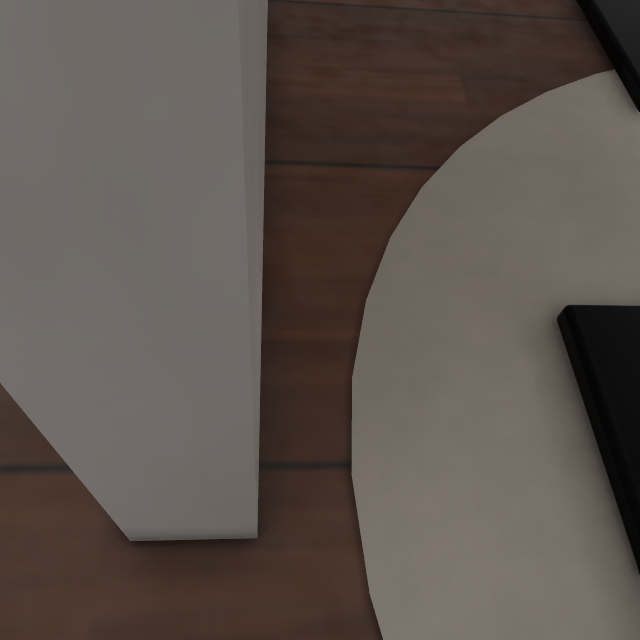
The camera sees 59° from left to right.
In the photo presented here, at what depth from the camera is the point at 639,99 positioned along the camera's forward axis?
0.825m

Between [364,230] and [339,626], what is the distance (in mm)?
407

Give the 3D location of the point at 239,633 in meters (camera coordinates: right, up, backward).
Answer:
(-0.060, -0.232, -0.421)

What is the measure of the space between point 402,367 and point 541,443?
0.144 metres

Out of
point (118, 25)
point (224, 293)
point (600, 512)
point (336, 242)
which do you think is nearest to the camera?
point (118, 25)

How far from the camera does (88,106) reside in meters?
0.125

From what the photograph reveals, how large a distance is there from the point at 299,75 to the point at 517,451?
596 mm

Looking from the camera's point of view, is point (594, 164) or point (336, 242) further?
point (594, 164)

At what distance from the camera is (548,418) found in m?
0.537

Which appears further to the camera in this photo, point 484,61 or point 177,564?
point 484,61

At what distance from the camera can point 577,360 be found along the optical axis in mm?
559

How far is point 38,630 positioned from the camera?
0.411 m

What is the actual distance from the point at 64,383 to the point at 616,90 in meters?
0.912

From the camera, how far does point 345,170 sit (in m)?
0.713

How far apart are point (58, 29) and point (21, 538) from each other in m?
0.444

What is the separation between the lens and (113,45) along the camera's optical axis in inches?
4.48

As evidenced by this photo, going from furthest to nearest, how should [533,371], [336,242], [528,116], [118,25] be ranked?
1. [528,116]
2. [336,242]
3. [533,371]
4. [118,25]

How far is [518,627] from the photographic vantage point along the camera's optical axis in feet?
1.427

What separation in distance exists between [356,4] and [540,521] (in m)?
0.841

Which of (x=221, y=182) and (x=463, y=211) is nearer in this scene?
(x=221, y=182)

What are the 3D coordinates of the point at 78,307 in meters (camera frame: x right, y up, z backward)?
(-0.080, 0.004, -0.187)

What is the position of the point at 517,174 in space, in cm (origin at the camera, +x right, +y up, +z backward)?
(25.3, 18.7, -72.9)

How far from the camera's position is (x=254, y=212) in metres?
0.246
